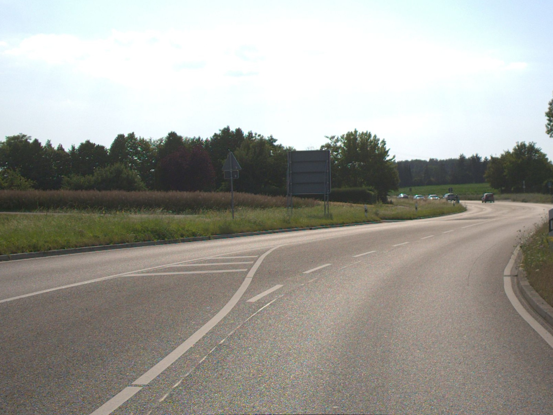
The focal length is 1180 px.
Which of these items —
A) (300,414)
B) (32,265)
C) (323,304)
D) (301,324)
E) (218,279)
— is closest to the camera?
(300,414)

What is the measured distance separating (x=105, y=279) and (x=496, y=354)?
10172mm

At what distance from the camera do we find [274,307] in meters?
15.7

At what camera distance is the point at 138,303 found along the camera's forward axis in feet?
52.5

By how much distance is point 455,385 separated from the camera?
934 centimetres

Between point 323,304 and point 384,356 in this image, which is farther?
point 323,304

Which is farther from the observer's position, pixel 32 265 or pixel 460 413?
pixel 32 265

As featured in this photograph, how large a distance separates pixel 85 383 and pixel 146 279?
1120 cm

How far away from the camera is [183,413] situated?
27.1 ft

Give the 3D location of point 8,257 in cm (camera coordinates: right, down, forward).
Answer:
(-592, 110, 2629)

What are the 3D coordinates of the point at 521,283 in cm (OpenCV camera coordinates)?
(412, 127, 1984)

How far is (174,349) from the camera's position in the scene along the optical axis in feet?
37.7

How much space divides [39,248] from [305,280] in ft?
33.3

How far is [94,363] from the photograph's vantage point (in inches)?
410

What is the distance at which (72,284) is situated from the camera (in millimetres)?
19212

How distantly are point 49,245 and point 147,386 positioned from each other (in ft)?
66.3

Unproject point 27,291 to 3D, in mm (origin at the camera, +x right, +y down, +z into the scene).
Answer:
(-3735, 1250, 17811)

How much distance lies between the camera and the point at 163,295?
56.9 ft

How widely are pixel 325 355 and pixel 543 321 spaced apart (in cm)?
412

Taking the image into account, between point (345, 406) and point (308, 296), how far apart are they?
898 cm

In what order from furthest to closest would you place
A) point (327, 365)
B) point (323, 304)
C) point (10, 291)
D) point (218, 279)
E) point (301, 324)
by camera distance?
point (218, 279), point (10, 291), point (323, 304), point (301, 324), point (327, 365)

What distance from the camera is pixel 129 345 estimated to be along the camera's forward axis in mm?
11678

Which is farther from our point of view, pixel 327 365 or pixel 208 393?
pixel 327 365
